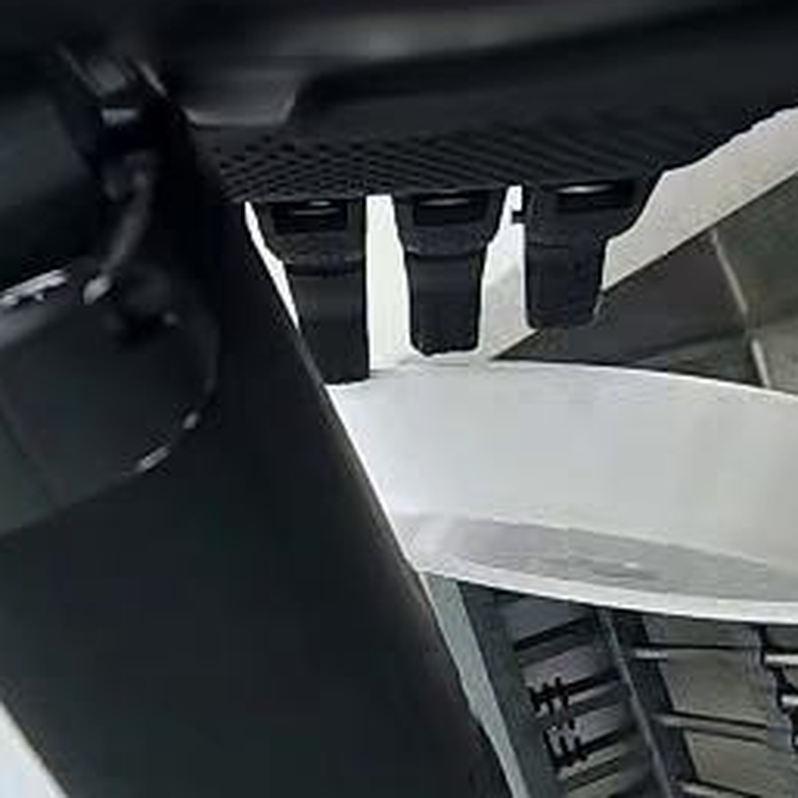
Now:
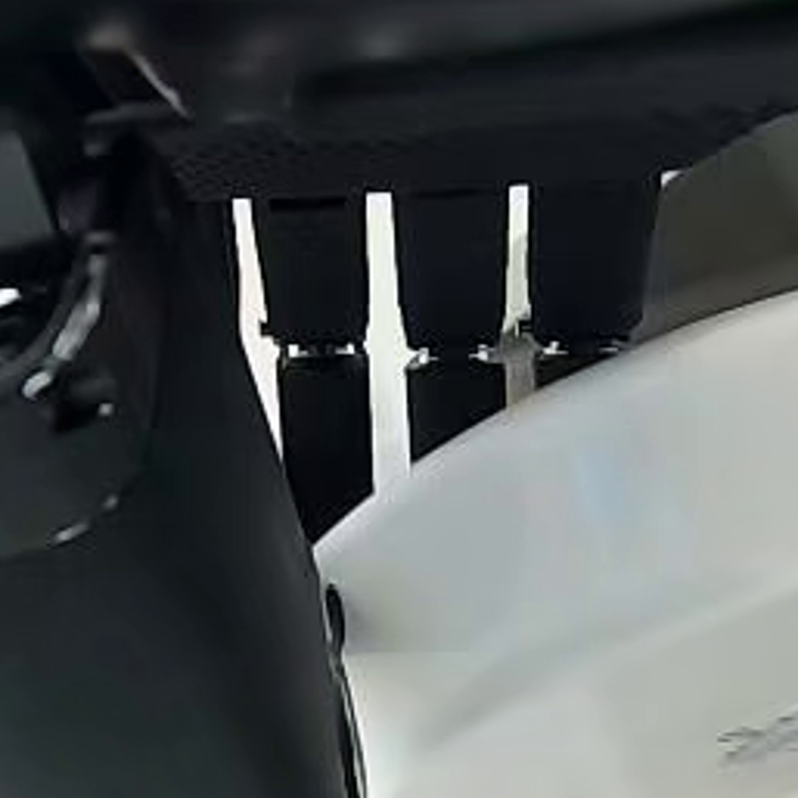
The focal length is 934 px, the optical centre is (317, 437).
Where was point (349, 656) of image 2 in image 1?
hidden
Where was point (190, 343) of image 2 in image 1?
on the gripper
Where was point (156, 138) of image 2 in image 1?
on the gripper
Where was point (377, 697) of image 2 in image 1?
out of view
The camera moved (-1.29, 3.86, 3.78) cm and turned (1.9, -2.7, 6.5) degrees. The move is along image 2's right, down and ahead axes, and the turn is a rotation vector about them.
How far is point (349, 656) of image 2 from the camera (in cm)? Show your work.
Match in image 1: hidden, so can't triangulate
Depth by eye ≈ 11.6 cm
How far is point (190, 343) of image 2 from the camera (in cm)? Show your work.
Match in image 1: it moves with the camera, so can't triangulate
Depth by eye ≈ 6.1 cm
